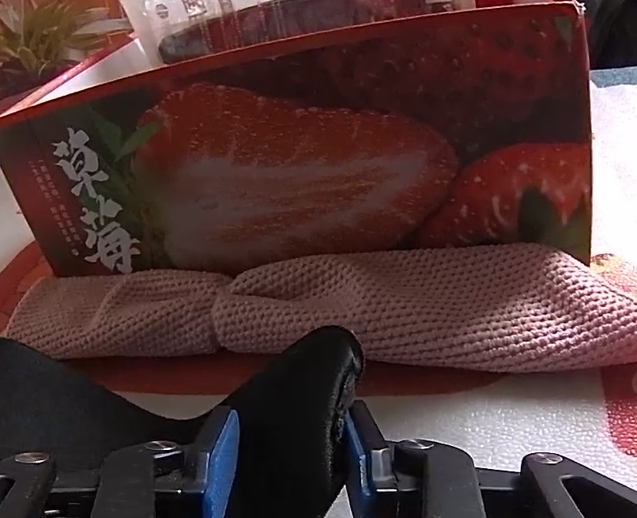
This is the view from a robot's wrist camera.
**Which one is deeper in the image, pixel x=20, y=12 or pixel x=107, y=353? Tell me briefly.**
Pixel x=20, y=12 is further.

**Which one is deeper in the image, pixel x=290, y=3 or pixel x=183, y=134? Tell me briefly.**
Pixel x=290, y=3 is further.

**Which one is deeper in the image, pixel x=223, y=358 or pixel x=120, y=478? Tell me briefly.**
Pixel x=223, y=358 is further.

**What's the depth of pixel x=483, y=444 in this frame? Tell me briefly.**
The depth is 20.5 cm.

